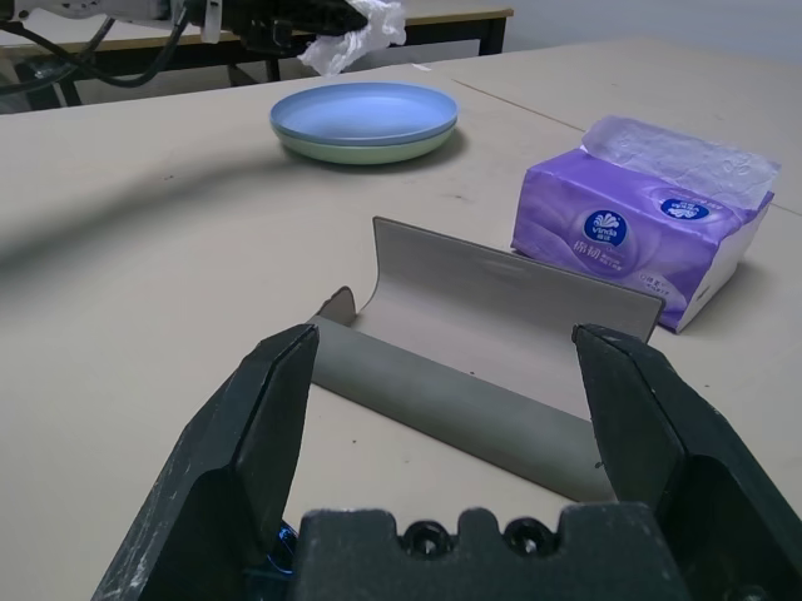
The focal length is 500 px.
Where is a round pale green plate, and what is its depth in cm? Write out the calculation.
Pixel: (346, 155)
Edge pixels: (289, 148), (440, 146)
Size in pixels = sqrt((440 - 289)^2 + (148 - 146)^2) = 151 px
Actual size ≈ 14.6 cm
Distance = focal length * actual size / size in pixels = 500 * 14.6 / 151 = 48.3 cm
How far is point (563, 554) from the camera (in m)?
0.058
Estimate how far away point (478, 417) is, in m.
0.211
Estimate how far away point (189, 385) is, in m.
0.243
